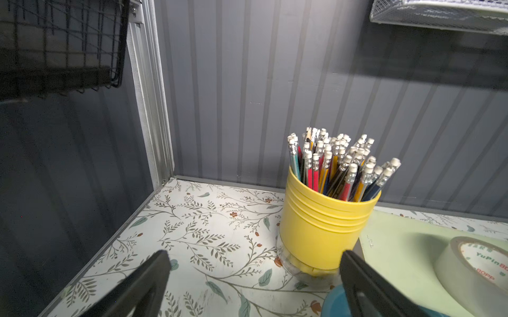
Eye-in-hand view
Input: Is my end effector aligned on the yellow pencil cup at column 323, row 222 inside 40 millimeters?
1) No 2) Yes
Output: 1
Input: What's the distance to the yellow pencil cup at column 323, row 222 from the camera position?
1) 206 millimeters 2) 626 millimeters 3) 359 millimeters 4) 1089 millimeters
Output: 1
